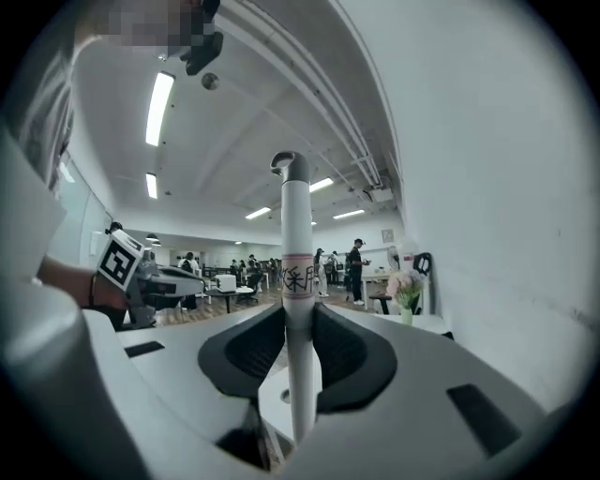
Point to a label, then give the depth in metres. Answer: (297, 278), 0.1 m
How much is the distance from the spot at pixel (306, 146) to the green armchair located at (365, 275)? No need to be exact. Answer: Not visible.
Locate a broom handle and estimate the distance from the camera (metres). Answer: (297, 212), 0.1 m
